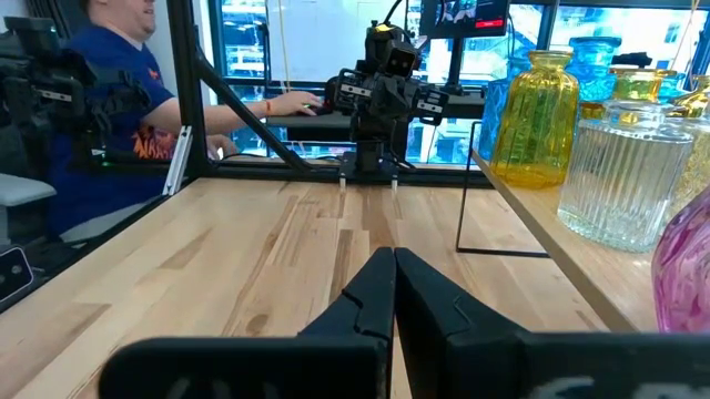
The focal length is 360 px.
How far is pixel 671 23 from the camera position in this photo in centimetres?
277.6

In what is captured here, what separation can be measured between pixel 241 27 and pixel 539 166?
11.969 feet

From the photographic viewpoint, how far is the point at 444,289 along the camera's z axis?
0.076m

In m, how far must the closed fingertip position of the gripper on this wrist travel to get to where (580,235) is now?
0.174

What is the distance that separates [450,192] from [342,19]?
2904 millimetres

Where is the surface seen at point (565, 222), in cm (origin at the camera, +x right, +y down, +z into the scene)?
(13.7, 1.5, 24.0)

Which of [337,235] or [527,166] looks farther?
[337,235]

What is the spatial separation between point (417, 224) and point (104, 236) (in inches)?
18.08

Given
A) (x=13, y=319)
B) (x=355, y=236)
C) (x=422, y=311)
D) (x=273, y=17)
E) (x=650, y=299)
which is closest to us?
(x=422, y=311)

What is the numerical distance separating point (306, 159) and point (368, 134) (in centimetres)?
26.1

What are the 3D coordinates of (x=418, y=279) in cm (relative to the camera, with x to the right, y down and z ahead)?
(1.3, 1.8, 8.2)

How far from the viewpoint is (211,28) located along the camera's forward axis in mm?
3391

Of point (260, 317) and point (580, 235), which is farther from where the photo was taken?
point (260, 317)

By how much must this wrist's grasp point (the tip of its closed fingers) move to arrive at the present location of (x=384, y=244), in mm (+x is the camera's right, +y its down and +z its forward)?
(23, 46, 409)

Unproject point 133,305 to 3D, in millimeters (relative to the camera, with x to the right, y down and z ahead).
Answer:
(-236, 110, 370)

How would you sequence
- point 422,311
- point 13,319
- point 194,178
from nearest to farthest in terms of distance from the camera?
point 422,311, point 13,319, point 194,178

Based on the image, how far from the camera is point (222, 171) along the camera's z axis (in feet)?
2.522

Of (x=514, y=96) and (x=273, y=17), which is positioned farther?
(x=273, y=17)

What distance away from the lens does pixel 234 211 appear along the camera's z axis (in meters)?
0.606

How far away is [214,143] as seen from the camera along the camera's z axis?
0.793m

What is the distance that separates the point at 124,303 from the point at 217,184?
0.385m

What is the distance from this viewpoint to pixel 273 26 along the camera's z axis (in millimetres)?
3251

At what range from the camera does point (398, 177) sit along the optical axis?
2.515ft

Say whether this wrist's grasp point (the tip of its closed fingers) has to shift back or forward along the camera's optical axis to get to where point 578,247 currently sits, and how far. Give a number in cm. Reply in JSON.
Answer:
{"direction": "forward", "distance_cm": 10.3}

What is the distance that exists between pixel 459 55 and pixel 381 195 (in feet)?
3.485

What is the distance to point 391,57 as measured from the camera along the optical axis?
1.845 feet

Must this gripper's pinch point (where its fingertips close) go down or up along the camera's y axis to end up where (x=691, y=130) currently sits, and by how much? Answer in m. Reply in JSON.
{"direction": "up", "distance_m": 0.058}
